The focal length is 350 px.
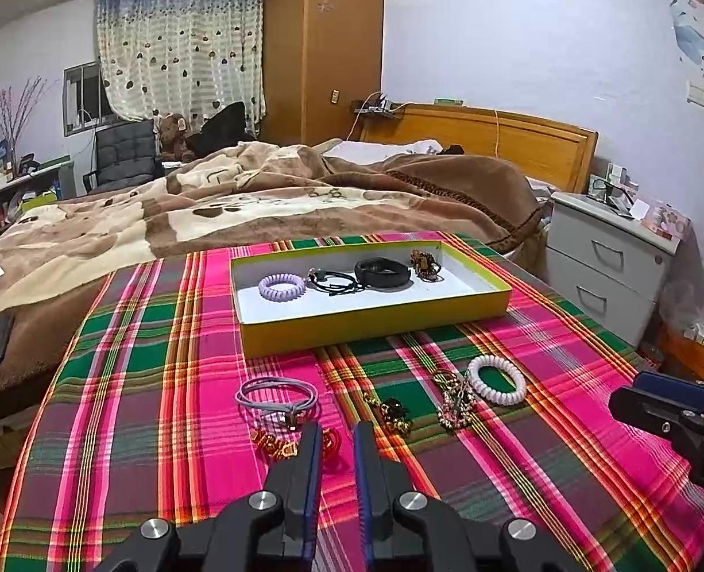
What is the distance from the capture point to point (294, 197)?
108.9 centimetres

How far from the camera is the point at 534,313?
1.243 feet

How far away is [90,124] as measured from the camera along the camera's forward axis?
6.092 feet

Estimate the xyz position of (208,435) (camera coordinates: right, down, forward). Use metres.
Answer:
(-0.095, 0.095, 0.202)

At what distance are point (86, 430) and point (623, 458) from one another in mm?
405

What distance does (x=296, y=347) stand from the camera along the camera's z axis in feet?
0.94

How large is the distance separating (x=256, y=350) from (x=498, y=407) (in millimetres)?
197

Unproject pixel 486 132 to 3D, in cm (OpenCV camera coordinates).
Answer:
(61.5, -72.6, 144.5)

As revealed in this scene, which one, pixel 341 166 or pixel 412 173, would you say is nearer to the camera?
pixel 412 173

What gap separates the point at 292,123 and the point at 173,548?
2.33 meters

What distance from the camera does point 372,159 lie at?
1.61 metres

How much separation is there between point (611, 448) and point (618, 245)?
800 millimetres

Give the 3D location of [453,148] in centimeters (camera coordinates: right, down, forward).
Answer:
(41.4, -57.8, 134.2)

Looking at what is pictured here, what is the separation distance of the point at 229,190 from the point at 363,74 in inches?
57.86

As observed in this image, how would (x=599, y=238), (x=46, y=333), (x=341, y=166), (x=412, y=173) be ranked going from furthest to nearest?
1. (x=341, y=166)
2. (x=412, y=173)
3. (x=599, y=238)
4. (x=46, y=333)

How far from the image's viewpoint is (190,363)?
0.874ft

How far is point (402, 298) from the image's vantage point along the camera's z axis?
1.255 ft

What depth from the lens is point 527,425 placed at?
0.730 feet

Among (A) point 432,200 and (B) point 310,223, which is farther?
(A) point 432,200

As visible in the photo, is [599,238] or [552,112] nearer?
[599,238]

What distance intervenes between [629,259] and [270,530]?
1.02m

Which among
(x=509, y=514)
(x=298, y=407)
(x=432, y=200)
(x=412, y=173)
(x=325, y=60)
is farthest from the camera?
(x=325, y=60)

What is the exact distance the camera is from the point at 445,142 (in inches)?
65.40
